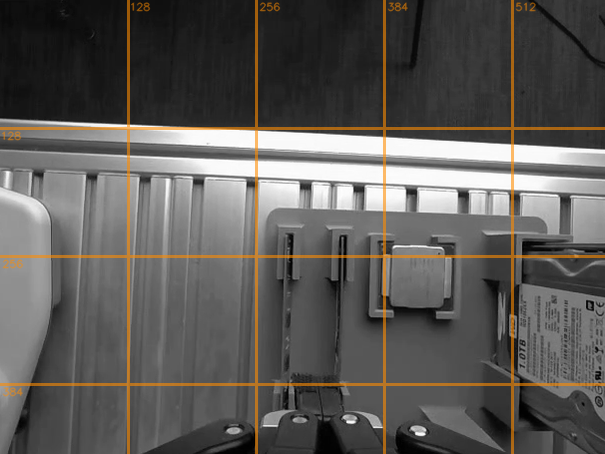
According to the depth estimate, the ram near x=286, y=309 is 26 centimetres from the camera.
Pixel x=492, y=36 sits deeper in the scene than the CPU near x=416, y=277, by 92 centimetres.
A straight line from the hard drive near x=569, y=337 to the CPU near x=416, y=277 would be 9 centimetres long.
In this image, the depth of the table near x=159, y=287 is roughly 29 centimetres.
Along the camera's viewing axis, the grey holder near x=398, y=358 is 28 centimetres out.
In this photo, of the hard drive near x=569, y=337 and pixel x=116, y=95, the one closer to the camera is the hard drive near x=569, y=337.
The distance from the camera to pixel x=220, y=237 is 29 centimetres.
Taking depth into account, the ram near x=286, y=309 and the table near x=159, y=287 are 10 centimetres apart.
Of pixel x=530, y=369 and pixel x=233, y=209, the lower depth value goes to pixel x=530, y=369.
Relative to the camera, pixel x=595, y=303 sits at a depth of 19 centimetres.
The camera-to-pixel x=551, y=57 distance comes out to 120 centimetres.
